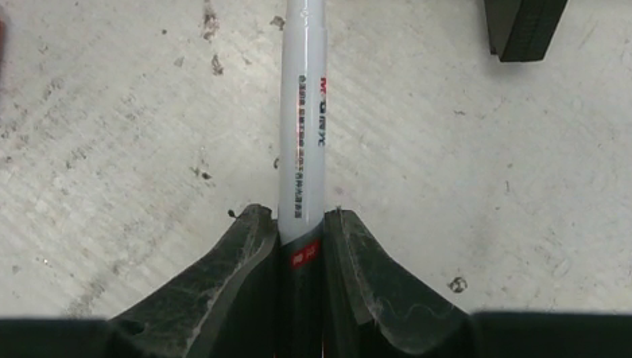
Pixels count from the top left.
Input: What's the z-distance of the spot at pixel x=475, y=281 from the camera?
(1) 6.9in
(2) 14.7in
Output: (1)
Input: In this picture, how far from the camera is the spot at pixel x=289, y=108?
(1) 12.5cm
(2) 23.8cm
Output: (1)
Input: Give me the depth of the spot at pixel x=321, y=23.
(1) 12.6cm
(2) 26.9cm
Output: (1)
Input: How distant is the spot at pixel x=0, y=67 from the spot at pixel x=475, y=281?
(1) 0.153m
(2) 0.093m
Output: (1)
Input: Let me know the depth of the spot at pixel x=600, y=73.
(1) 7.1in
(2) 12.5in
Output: (1)
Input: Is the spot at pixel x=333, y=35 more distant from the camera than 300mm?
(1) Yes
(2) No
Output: (2)
